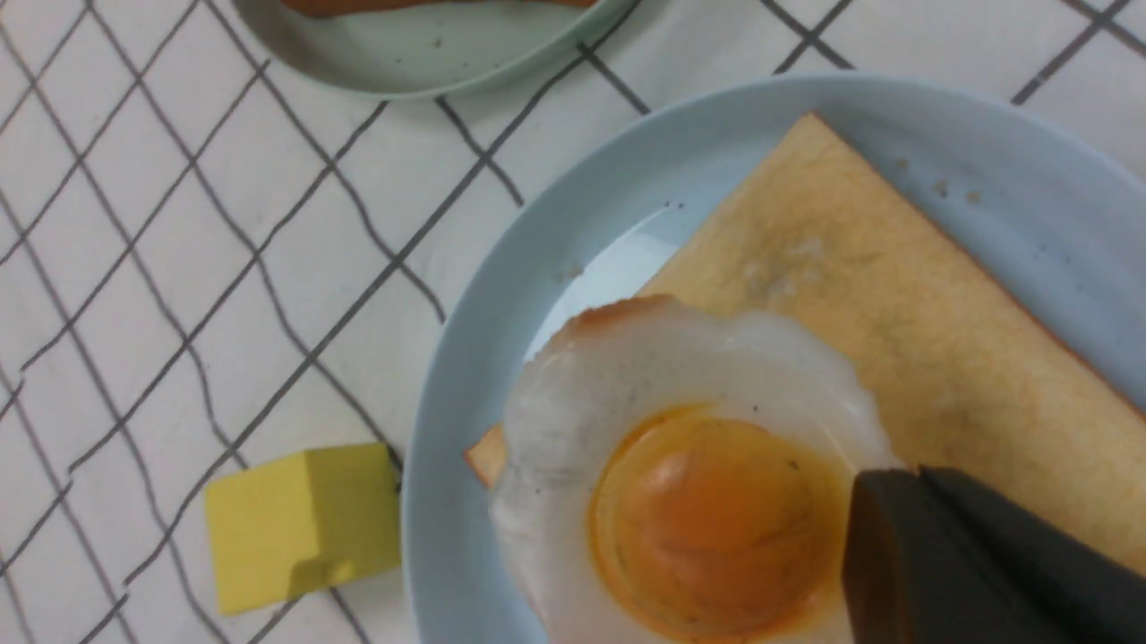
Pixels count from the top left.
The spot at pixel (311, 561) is 32 millimetres above the table.
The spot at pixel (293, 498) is 34 millimetres above the table.
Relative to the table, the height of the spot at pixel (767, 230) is 20 millimetres.
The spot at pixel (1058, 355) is 20 millimetres above the table.
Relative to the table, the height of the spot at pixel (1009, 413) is 21 millimetres.
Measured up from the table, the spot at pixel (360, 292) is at 0 millimetres.
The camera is 200 millimetres above the table.
